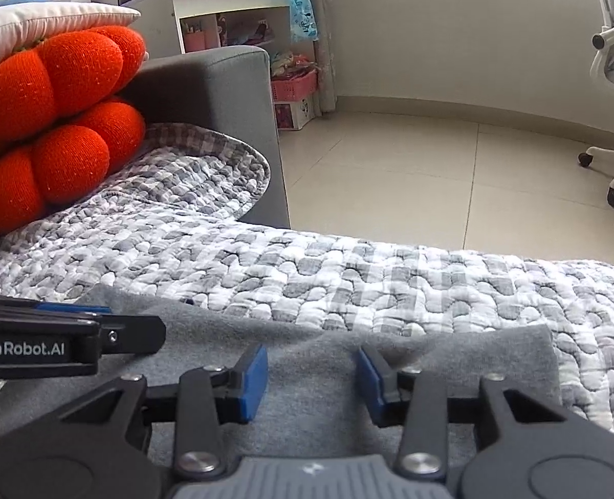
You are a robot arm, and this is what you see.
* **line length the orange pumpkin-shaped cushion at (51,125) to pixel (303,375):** 54 cm
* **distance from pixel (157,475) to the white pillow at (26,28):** 63 cm
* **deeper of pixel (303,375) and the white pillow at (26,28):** The white pillow at (26,28)
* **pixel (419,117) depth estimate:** 182 cm
